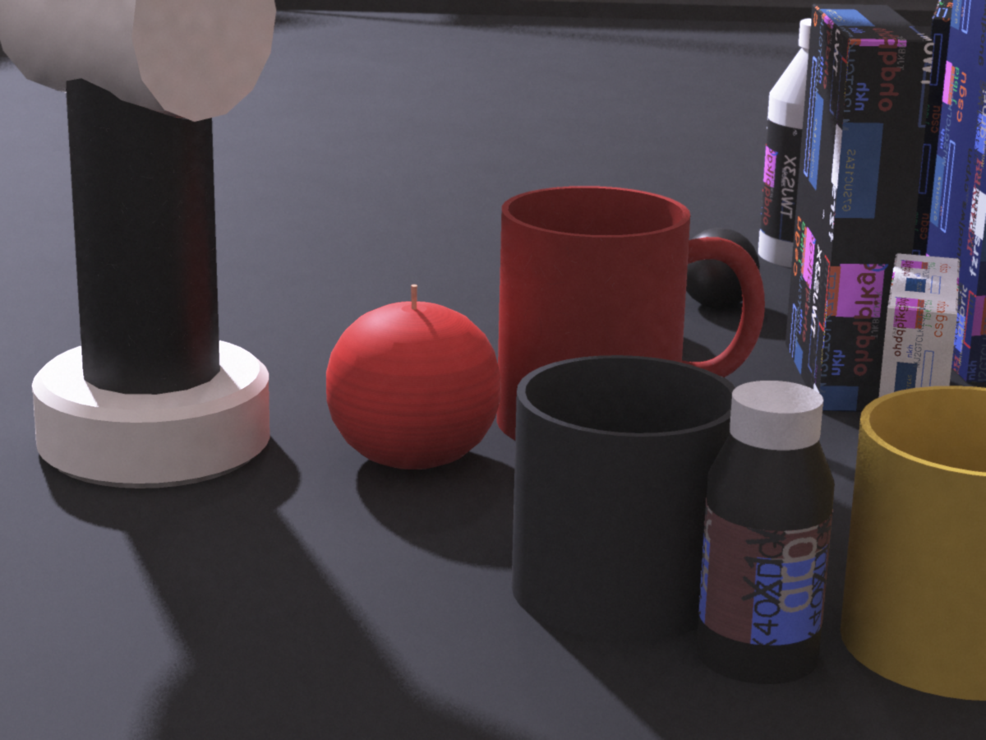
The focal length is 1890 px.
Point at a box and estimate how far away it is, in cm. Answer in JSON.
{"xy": [854, 193], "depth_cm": 84.3}
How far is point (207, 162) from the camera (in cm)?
77.5
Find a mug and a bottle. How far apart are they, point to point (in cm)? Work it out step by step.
Mug: pixel (615, 493), depth ≈ 64.9 cm
Bottle: pixel (767, 538), depth ≈ 62.3 cm
Gap in the image plane ≈ 5.0 cm
Depth gap = 64.9 − 62.3 = 2.6 cm
Distance = √(gap in the image plane² + depth gap²) = √(5.0² + 2.6²) = 5.6 cm
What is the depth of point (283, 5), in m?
1.86
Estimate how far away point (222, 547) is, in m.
0.73
